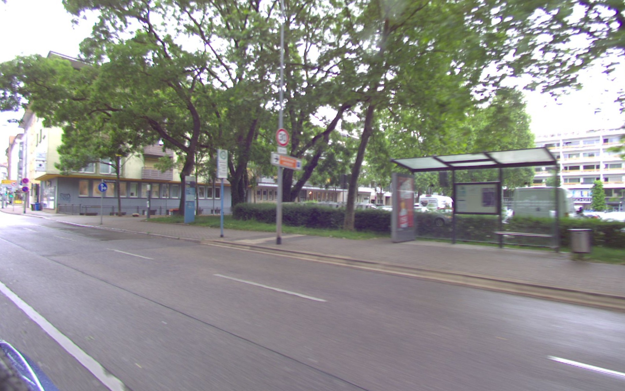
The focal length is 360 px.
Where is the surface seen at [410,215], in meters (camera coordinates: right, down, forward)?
(3.50, 0.69, 12.94)

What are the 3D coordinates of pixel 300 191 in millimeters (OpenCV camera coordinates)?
(-873, -324, 27360)

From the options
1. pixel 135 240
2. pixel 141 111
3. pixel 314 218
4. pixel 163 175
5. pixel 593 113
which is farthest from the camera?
pixel 163 175

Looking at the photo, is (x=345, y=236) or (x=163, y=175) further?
(x=163, y=175)

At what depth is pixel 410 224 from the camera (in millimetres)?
12790

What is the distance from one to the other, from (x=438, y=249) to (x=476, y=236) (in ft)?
12.3

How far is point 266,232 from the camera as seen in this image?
16.5 meters

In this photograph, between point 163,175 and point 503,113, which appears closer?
point 503,113

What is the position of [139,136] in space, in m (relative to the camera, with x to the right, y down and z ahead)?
(-13.95, -4.61, 29.62)

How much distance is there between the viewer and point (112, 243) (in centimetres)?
1357

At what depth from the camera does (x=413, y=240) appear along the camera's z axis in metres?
13.0

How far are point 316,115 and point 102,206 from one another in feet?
114

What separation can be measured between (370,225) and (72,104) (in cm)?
1827

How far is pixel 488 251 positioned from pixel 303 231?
822 cm

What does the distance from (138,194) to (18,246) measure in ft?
112

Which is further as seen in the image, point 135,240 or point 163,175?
point 163,175

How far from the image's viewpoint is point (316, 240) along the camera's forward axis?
13.3m

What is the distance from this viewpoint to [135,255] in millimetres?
10394

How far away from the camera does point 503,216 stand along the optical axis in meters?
11.2

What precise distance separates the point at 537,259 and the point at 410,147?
19036 mm

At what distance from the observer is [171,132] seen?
28.2m

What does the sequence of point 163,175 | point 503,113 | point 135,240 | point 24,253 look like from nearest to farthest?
point 503,113 → point 24,253 → point 135,240 → point 163,175

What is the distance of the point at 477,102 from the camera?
8429 mm
